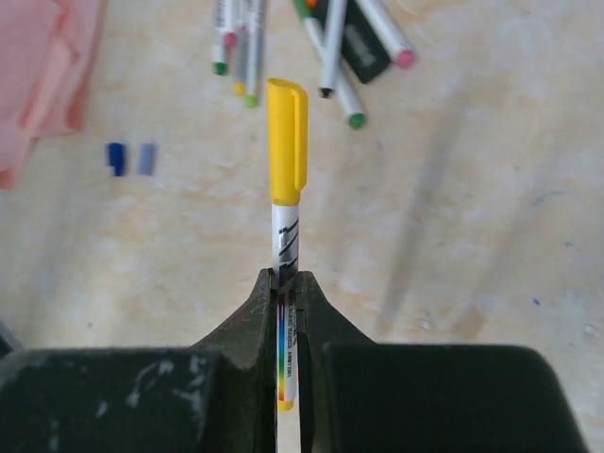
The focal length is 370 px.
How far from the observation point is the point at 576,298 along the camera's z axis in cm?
19.5

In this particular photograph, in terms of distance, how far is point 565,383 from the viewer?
0.639 ft

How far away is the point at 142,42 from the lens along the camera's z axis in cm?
37.7

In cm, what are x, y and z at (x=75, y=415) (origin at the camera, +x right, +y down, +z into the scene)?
(-1.9, 1.5, 3.0)

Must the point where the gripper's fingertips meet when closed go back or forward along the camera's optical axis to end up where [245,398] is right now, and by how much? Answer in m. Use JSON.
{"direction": "back", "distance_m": 0.105}

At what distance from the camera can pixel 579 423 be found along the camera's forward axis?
191 mm

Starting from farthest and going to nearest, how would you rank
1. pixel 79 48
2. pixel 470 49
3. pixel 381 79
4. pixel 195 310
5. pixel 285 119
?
pixel 79 48 → pixel 195 310 → pixel 381 79 → pixel 470 49 → pixel 285 119

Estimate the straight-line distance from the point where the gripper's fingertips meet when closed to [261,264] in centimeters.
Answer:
14.5

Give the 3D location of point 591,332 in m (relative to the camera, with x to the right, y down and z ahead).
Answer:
(0.151, 0.054, 0.191)

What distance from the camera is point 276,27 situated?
0.30 metres

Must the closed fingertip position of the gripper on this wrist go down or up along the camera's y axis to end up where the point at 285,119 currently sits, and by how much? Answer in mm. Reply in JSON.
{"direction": "up", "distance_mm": 55}

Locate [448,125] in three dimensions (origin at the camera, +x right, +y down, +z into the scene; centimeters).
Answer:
(9.2, -6.5, 23.0)

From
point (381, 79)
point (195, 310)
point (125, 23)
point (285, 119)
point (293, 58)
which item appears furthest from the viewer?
point (125, 23)

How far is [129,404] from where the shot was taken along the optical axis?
31mm

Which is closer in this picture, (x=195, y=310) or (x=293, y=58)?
(x=293, y=58)

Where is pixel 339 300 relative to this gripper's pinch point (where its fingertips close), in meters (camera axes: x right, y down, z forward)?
(0.030, 0.029, 0.110)

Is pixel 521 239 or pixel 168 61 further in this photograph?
pixel 168 61

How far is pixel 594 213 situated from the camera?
193mm

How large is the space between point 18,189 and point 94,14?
24.5 centimetres

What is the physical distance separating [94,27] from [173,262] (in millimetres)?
293

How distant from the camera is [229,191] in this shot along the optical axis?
0.31 m

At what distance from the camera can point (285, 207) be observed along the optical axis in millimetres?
130

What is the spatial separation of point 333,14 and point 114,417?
0.27m

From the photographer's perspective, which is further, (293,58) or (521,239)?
(293,58)

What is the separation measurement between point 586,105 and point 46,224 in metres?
0.53

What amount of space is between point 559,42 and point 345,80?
4.91 inches

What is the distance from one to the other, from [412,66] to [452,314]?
162mm
